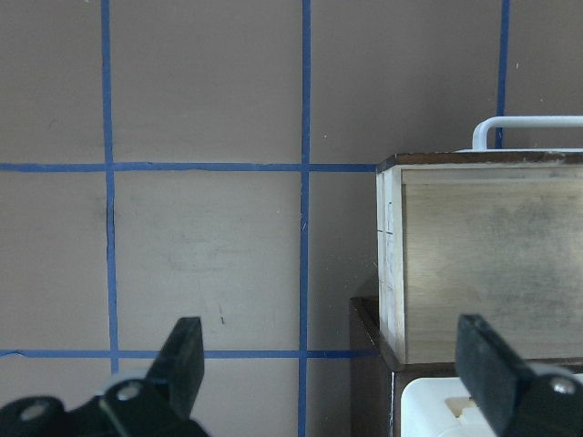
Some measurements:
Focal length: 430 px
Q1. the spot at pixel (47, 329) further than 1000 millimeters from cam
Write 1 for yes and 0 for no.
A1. 0

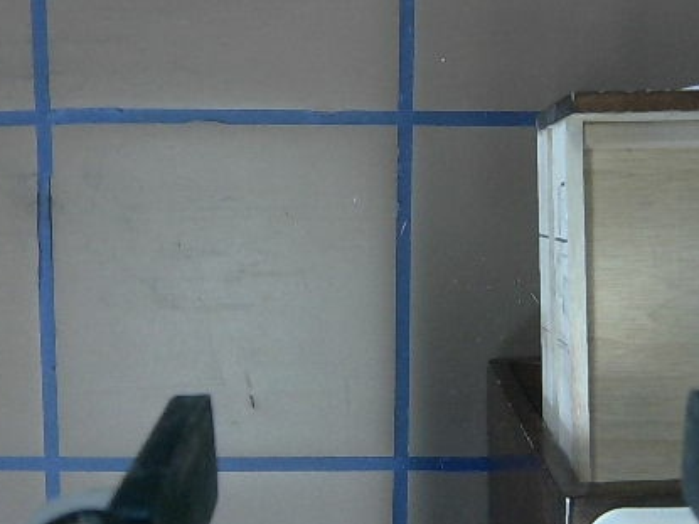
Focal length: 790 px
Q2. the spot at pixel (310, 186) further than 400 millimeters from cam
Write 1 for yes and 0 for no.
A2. 1

